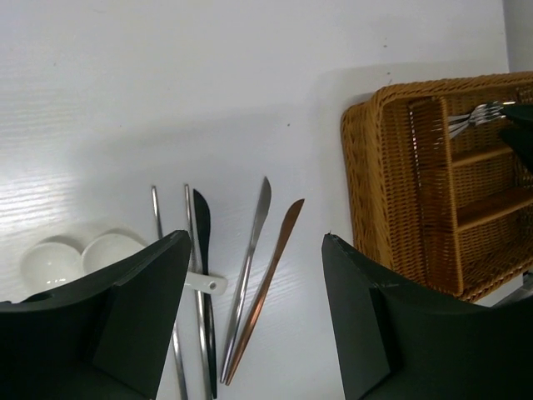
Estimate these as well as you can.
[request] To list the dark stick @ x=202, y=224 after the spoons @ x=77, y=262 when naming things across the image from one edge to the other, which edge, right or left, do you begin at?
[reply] Left.
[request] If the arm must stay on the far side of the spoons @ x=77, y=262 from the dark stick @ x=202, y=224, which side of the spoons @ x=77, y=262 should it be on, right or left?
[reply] Left.
